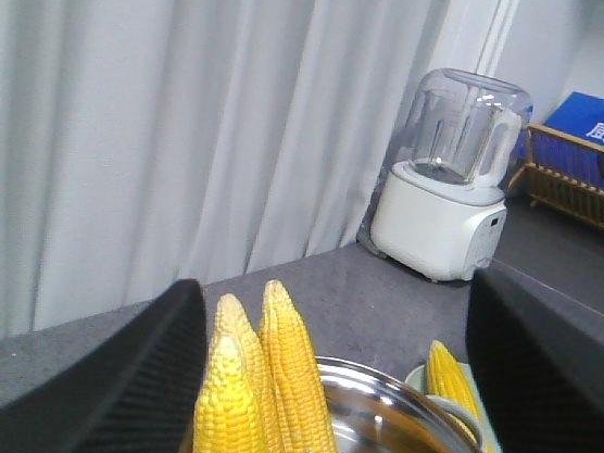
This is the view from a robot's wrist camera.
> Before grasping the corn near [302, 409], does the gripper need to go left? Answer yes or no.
yes
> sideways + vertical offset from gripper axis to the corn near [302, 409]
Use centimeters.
Shift 2.0 centimeters left and 24.3 centimeters down.
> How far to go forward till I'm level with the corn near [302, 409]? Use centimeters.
About 21.6 centimeters along the axis.
